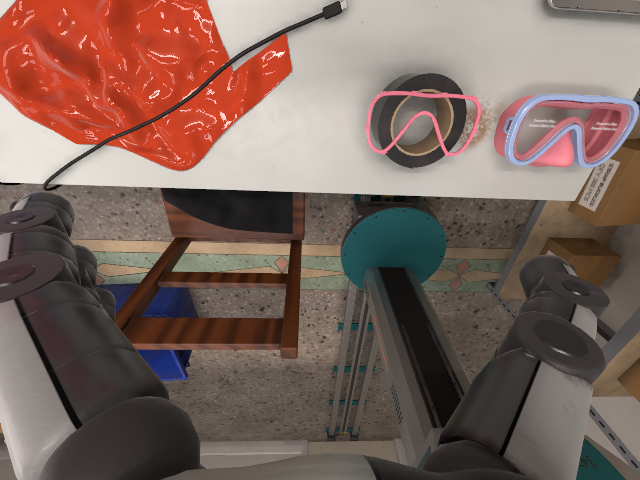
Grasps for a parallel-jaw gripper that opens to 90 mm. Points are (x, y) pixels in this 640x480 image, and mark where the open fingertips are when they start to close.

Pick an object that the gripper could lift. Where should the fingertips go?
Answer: [[412, 64], [415, 124]]

